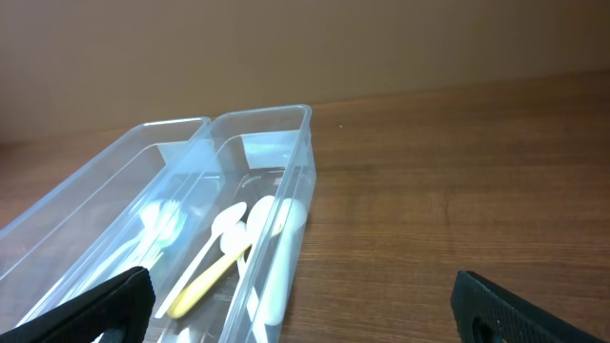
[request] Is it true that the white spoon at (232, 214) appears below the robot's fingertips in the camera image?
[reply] No
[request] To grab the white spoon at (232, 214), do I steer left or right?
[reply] Left
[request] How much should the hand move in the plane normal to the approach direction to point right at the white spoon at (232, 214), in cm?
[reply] Left by 9 cm / down by 14 cm
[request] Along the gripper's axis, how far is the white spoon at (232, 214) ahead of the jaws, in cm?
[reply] 25 cm
